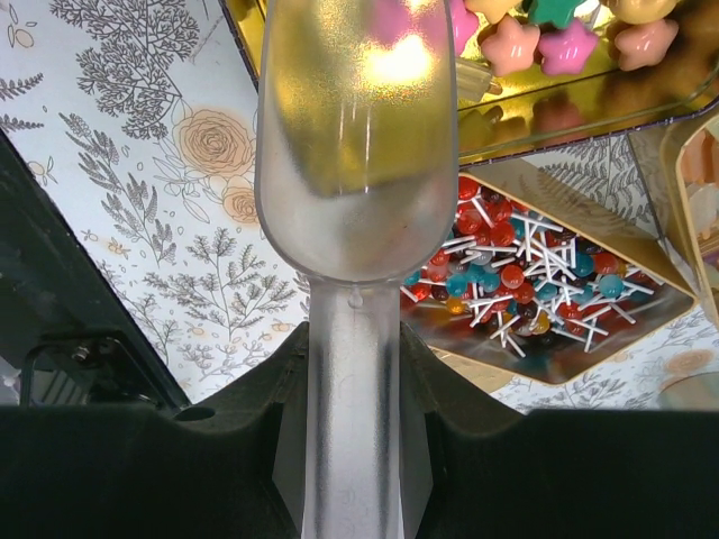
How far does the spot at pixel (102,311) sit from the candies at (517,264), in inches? 11.9 inches
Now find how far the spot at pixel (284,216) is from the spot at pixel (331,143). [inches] 0.8 inches
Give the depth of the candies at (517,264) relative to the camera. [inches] 10.8 inches
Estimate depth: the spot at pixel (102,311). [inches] 13.2 inches
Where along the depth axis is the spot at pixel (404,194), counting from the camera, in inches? 3.9 inches
